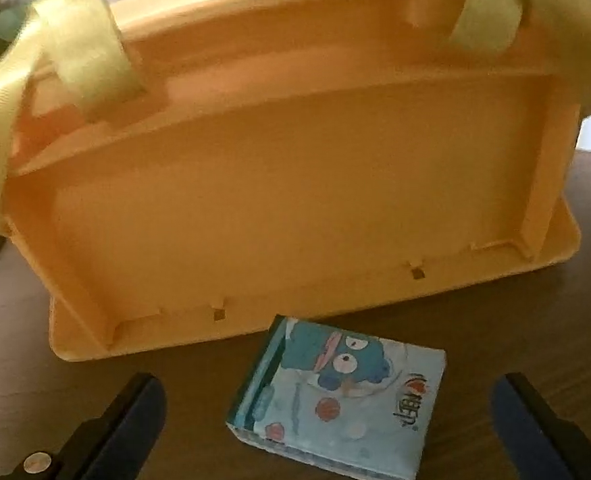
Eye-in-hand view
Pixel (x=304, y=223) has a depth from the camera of 16.5 centimetres.
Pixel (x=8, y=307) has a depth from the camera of 23.8 centimetres.
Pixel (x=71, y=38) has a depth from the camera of 9.1 centimetres.
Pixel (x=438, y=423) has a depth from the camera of 14.5 centimetres.
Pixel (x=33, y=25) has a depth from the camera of 9.3 centimetres.
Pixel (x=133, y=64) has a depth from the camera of 9.8 centimetres.
